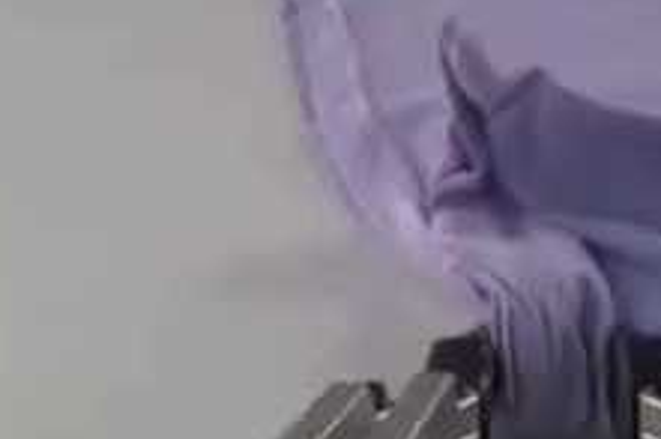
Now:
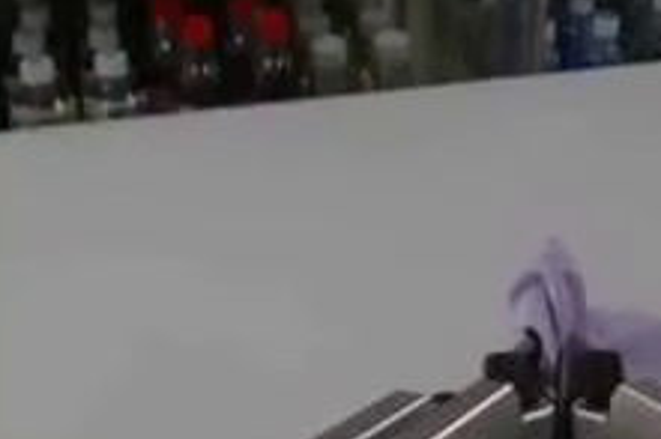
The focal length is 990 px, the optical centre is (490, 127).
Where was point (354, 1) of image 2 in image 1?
out of view
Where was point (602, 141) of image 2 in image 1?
out of view
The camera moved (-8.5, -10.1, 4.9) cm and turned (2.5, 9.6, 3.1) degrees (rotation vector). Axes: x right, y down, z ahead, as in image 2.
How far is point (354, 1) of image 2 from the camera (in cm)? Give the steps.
In image 1: out of view, so can't triangulate
Depth by eye ≈ 116.4 cm
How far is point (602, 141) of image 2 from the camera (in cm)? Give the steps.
In image 1: out of view, so can't triangulate
Depth by eye ≈ 46.8 cm
